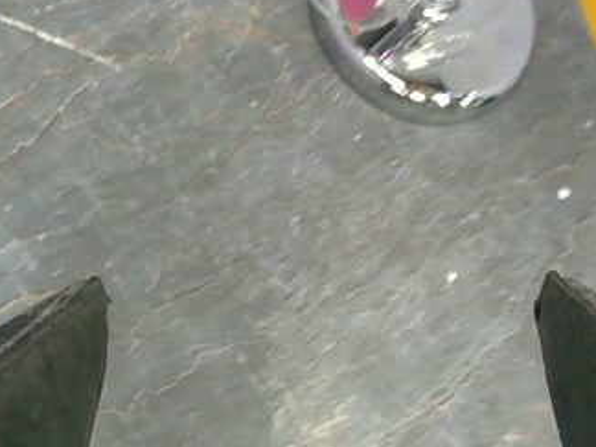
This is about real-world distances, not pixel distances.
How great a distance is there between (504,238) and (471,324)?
0.058 m

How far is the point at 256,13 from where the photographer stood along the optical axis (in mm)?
467

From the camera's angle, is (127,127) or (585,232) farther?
(585,232)

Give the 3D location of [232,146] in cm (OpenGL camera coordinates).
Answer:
(-3.5, 4.3, -44.0)

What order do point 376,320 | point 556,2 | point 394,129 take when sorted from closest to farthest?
point 376,320, point 394,129, point 556,2

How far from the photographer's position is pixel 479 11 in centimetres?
48.5

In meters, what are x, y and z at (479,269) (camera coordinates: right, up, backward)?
(0.105, -0.026, -0.458)

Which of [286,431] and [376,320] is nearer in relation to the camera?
[286,431]

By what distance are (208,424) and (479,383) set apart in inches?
5.90

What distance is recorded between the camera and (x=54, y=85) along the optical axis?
1.393 ft

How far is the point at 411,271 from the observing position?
17.60 inches

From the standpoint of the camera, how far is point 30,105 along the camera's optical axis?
1.372ft

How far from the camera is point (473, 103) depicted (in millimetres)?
476

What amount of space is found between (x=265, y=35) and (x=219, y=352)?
0.185 m

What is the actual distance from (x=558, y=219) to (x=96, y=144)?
0.900 feet

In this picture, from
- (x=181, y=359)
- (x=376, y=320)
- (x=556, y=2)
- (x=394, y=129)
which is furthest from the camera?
(x=556, y=2)

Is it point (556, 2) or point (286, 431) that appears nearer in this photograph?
point (286, 431)

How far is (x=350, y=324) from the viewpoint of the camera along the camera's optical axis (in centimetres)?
42.9

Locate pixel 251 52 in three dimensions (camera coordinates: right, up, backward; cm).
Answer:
(-2.7, 9.9, -45.9)

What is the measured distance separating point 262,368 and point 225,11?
20.5 centimetres

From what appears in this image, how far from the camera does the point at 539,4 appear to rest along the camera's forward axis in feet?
1.721

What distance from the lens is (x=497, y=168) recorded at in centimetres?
48.0

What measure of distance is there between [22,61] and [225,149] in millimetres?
115
